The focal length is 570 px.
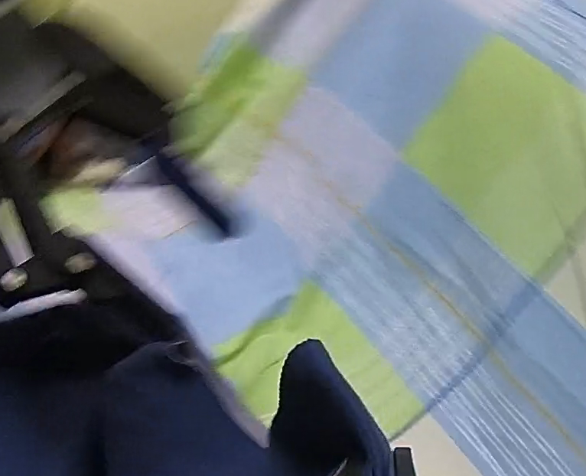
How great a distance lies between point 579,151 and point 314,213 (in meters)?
0.264

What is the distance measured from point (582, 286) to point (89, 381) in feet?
1.133

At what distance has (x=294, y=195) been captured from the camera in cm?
59.8

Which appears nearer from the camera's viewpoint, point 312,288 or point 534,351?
point 534,351

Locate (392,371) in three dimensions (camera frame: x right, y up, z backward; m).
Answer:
(0.082, -0.110, -0.460)

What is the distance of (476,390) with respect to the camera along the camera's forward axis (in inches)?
16.10

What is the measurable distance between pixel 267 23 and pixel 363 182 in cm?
22.5

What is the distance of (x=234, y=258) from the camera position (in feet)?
1.969

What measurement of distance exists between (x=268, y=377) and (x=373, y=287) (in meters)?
0.128

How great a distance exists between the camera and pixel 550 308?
39.7cm

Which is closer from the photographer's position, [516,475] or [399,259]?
[516,475]

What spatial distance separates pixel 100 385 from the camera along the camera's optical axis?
1.024 feet

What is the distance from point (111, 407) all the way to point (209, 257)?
290 mm

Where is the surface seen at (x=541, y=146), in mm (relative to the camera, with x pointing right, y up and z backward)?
(208, 85, -456)

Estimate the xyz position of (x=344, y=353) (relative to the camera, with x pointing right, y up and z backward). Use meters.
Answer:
(0.044, -0.099, -0.488)

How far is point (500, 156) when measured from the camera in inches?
18.84

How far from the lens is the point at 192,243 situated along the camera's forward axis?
0.594 metres

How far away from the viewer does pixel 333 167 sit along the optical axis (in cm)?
58.2

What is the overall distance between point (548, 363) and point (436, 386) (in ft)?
0.305

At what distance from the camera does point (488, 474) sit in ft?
1.215
